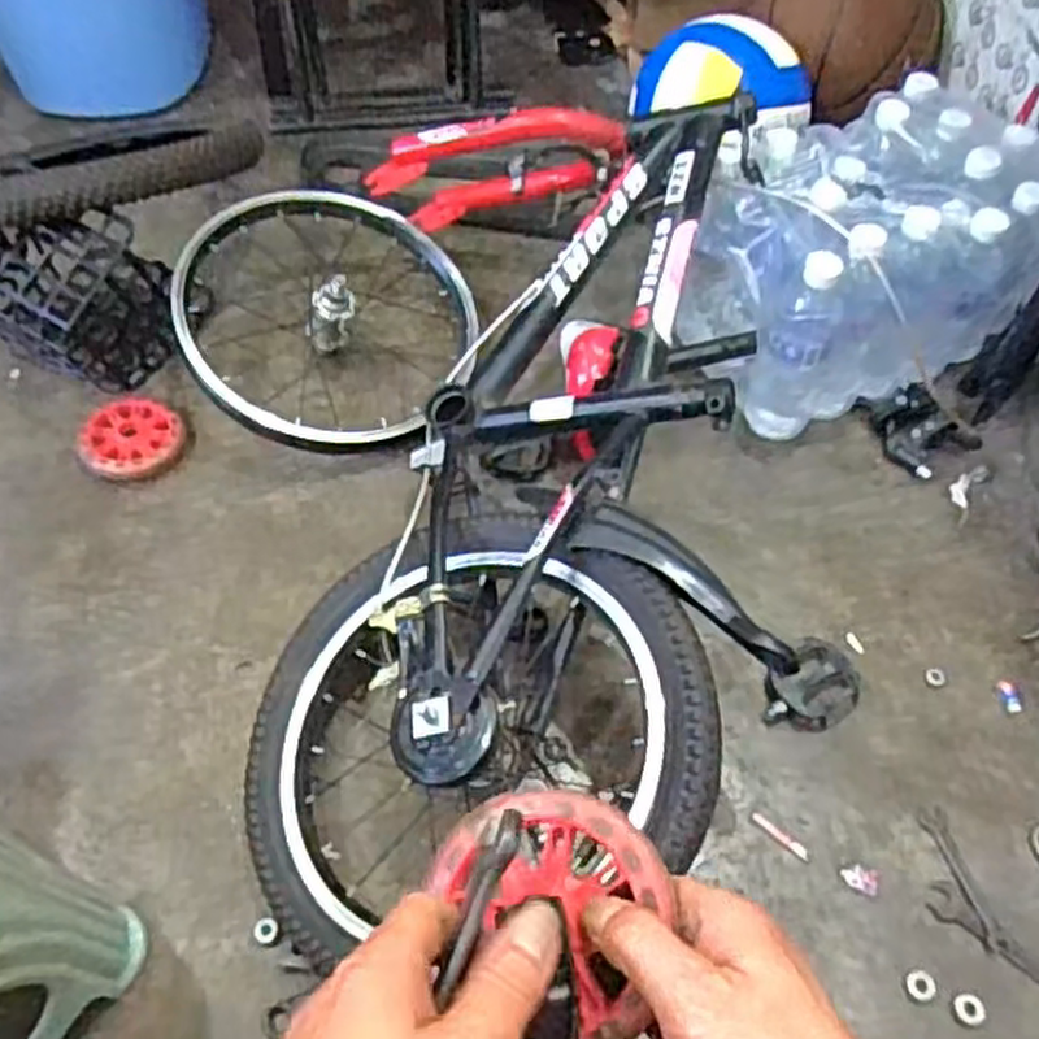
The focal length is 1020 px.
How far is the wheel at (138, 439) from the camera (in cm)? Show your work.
Edge pixels: (76, 439), (187, 439)
Physical span: about 11.3 cm
Apparent span = 187 - 76 = 111 px
Depth = focal length * physical span / apparent span = 1020 * 11.3 / 111 = 103.8 cm
